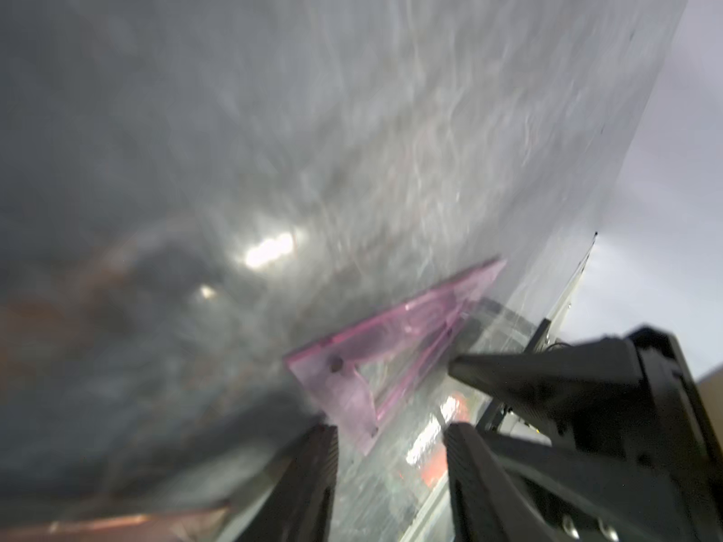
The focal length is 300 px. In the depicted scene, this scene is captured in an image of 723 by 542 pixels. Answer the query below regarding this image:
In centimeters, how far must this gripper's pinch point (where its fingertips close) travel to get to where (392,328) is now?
3.2

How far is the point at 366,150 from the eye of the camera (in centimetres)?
6.6

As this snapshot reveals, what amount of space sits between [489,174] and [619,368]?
90 mm

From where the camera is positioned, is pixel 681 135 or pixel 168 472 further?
pixel 681 135

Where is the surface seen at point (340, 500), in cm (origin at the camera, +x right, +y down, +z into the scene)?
(-0.8, 8.9, 12.8)

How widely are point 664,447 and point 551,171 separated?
12.9 centimetres

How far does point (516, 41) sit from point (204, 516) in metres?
0.15

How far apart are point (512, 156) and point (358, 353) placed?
96 mm

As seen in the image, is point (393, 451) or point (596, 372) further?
point (393, 451)

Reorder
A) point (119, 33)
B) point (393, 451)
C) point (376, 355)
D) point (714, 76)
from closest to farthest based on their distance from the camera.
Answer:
point (119, 33), point (376, 355), point (393, 451), point (714, 76)

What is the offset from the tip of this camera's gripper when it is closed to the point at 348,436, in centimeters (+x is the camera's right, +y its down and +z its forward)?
(-1.2, 0.6, 1.5)

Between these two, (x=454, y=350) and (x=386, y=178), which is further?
(x=454, y=350)

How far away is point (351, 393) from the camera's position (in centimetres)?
10.1

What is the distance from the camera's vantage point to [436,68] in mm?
71

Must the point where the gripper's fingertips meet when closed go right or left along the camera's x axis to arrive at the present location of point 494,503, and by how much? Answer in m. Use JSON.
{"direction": "right", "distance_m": 0.019}

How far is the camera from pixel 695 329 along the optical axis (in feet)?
1.53

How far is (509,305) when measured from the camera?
21.0 cm

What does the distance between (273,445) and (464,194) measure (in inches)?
3.65

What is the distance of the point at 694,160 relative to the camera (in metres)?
0.35

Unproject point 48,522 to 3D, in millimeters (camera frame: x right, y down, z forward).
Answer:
(-48, 36, 52)

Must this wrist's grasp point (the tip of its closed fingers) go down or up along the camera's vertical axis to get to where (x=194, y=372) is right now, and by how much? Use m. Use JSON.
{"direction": "up", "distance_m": 0.032}

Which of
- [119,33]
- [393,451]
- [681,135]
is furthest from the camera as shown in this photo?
[681,135]

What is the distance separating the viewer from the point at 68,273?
41 millimetres

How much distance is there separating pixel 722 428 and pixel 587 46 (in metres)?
0.15

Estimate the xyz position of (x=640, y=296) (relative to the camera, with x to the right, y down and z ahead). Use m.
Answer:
(0.489, 0.043, 0.493)

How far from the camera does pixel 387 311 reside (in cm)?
9.8

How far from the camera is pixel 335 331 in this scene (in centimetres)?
8.3
